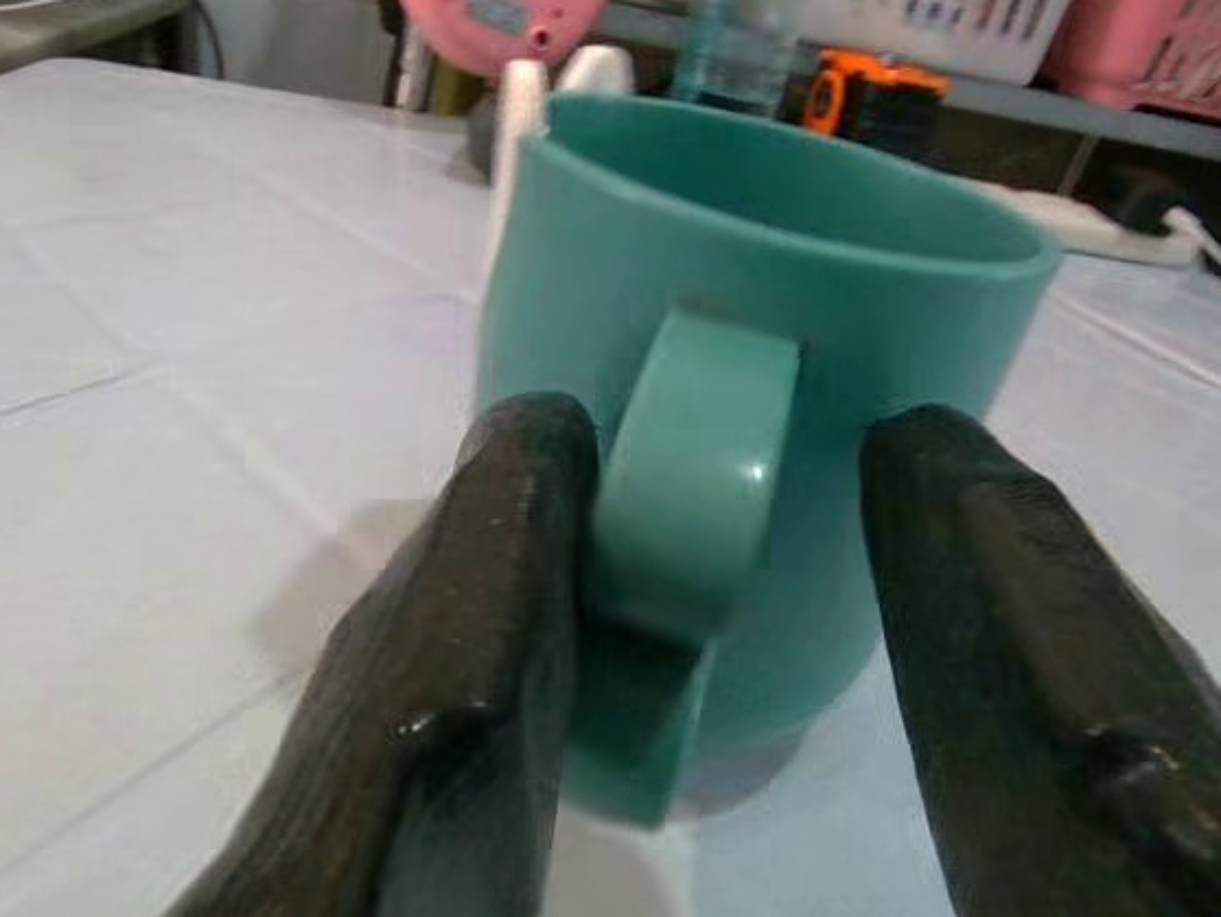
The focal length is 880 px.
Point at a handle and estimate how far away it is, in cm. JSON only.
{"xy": [681, 515], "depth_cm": 7.7}
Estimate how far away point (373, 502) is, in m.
0.200
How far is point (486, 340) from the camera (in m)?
0.132
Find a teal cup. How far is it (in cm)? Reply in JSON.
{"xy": [740, 285], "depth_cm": 9.6}
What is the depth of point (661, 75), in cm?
58.7
